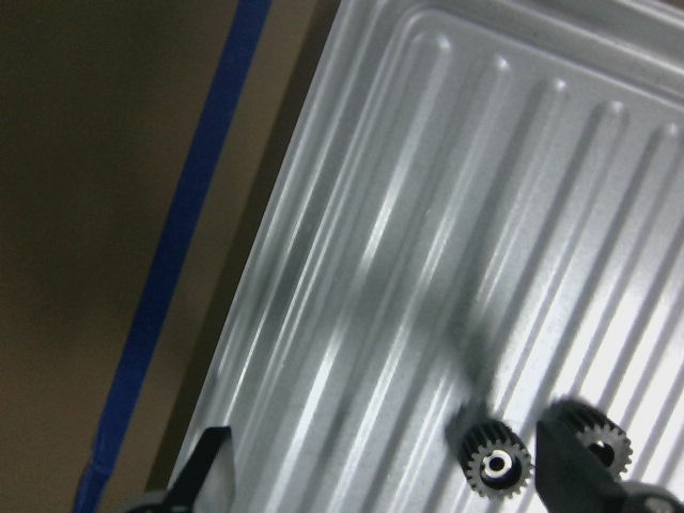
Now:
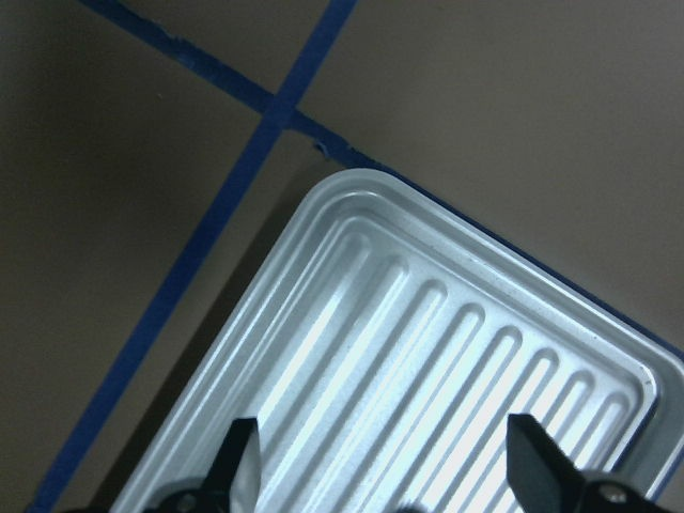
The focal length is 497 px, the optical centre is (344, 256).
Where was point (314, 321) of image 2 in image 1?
[393, 166]
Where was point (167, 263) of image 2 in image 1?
[188, 127]
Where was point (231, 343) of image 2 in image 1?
[289, 216]
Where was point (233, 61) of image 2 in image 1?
out of view
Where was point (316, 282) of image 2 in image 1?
[386, 113]
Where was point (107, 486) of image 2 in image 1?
[169, 429]
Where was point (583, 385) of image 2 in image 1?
out of view
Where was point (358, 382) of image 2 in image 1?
[467, 239]
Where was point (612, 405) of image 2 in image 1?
out of view
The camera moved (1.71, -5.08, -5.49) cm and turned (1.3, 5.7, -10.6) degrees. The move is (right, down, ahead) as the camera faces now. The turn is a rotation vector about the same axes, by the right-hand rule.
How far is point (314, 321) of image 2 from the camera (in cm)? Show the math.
Same point in image 1: (393, 166)
Lens distortion: small
Corrected for the turn = (393, 166) rotated by (-1.3, -5.7, 10.6) degrees = (358, 184)
Shift in y = 184 - 321 = -137 px
Pixels from centre = 184 - 256 = -72 px
Depth = (focal length * move down - pixels from centre * move ahead) / shift = (497 * (-5.08) - (-72) * (-5.49)) / (-137) = (-2524.76 - 395.28) / (-137) = -2920.04 / (-137) = 21.3 cm
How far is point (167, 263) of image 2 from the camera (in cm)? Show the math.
Same point in image 1: (188, 127)
Lens distortion: small
Corrected for the turn = (188, 127) rotated by (-1.3, -5.7, 10.6) degrees = (160, 103)
Shift in y = 103 - 263 = -160 px
Pixels from centre = 103 - 256 = -153 px
Depth = (focal length * move down - pixels from centre * move ahead) / shift = (497 * (-5.08) - (-153) * (-5.49)) / (-160) = (-2524.76 - 839.97) / (-160) = -3364.73 / (-160) = 21.0 cm
